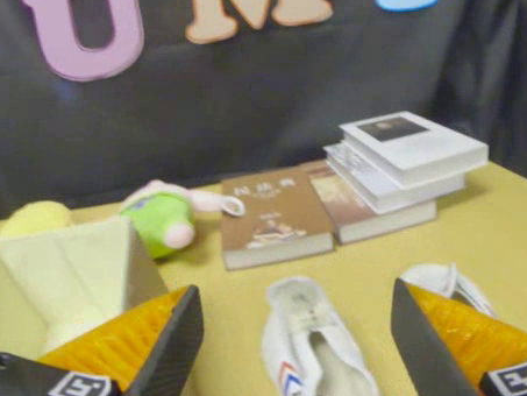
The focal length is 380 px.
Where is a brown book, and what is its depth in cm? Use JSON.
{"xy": [280, 231], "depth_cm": 55.0}
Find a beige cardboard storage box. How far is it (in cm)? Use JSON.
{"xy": [52, 281], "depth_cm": 36.0}
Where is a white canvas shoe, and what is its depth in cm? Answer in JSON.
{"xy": [312, 353], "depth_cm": 27.9}
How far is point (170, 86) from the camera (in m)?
0.895
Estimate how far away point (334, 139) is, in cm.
101.4
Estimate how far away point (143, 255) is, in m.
0.368
